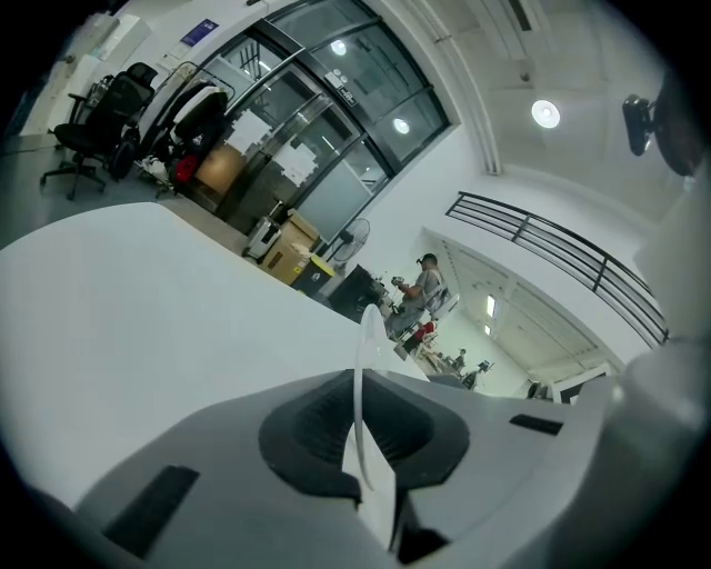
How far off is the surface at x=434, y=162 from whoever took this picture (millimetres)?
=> 2604 millimetres
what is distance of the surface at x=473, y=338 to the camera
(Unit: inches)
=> 197.6 inches
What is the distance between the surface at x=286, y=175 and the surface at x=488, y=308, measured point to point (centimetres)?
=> 500.9 centimetres
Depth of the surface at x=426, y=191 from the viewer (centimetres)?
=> 287.2 centimetres
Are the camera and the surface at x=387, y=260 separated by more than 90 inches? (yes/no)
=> Yes
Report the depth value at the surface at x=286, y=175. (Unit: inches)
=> 83.1 inches
